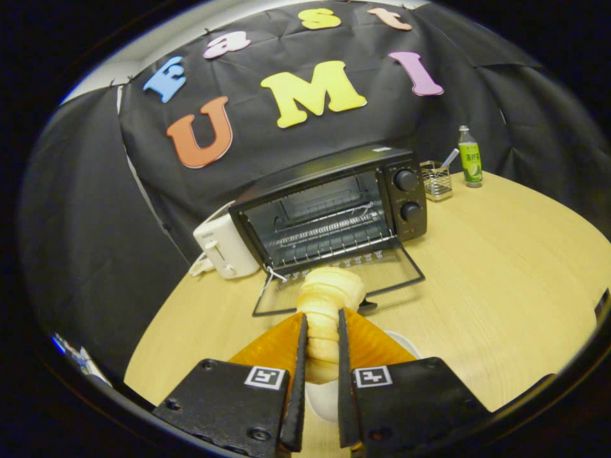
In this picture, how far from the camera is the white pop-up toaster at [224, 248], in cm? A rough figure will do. The white pop-up toaster at [224, 248] sits about 43 cm away.
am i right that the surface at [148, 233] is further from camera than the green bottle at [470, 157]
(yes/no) yes
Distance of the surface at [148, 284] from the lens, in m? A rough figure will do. Somewhere near 0.69 m.
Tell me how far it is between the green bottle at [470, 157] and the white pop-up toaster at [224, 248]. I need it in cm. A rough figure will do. That's roughly 68 cm.
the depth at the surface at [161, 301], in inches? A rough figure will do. Close to 28 in.
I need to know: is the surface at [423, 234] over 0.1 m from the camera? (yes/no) yes
